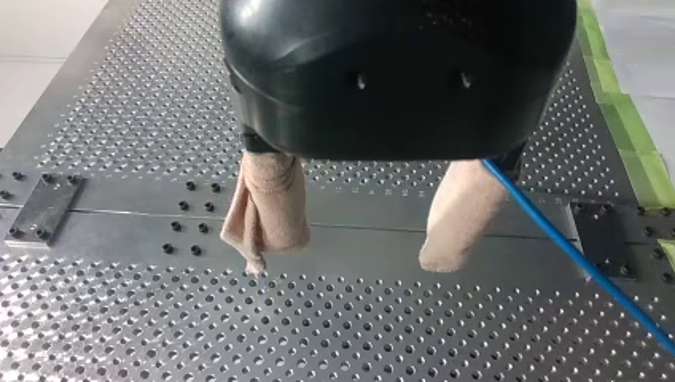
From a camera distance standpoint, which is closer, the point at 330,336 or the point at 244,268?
the point at 330,336

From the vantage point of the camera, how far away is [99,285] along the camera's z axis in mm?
496

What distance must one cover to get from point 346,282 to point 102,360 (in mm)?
239

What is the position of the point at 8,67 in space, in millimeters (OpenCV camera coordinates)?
(-1239, -514, 1790)

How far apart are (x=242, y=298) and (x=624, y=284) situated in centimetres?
39.3

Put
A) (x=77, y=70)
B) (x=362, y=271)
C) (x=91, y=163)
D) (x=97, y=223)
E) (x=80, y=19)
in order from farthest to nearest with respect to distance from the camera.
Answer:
(x=80, y=19) → (x=77, y=70) → (x=91, y=163) → (x=97, y=223) → (x=362, y=271)

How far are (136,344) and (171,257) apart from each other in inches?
3.87

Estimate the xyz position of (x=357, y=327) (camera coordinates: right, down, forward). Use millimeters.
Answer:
(14, 117, 469)

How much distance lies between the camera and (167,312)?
0.48 m

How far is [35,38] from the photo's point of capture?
1.76m

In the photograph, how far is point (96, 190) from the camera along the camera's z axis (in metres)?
0.57

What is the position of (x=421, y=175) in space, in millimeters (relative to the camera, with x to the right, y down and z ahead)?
(96, -37, 595)

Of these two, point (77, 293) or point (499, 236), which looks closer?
point (77, 293)

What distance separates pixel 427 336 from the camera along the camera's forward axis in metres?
0.47

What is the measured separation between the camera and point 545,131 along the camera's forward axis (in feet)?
2.12

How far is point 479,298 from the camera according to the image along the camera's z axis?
491 millimetres

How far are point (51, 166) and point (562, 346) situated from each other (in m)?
0.61

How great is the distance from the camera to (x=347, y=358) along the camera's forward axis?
0.45 metres

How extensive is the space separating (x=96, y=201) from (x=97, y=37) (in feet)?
1.16

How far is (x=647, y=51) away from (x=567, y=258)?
466mm

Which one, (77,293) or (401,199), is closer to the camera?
(77,293)

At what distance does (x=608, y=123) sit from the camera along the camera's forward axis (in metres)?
0.66

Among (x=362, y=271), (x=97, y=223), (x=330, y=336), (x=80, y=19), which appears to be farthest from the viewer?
(x=80, y=19)
